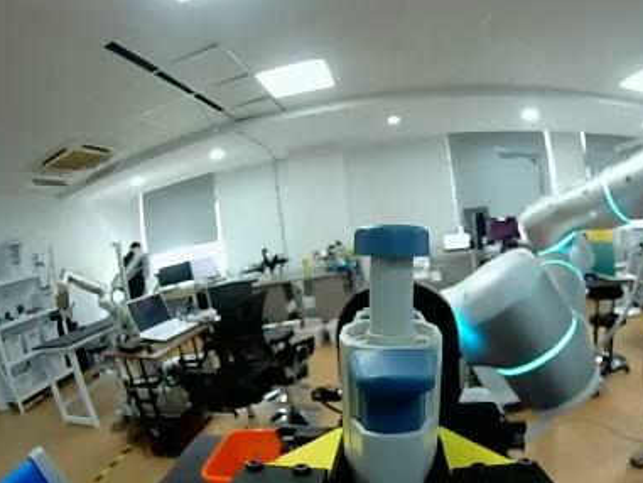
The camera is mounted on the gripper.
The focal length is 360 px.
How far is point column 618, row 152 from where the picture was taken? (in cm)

roughly 428.6 cm

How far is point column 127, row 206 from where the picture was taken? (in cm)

roughly 594.0 cm

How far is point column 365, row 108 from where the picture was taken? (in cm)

roughly 378.9 cm

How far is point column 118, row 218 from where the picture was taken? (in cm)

roughly 566.5 cm

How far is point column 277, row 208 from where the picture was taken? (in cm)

roughly 552.5 cm

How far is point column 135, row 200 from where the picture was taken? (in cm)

roughly 616.9 cm

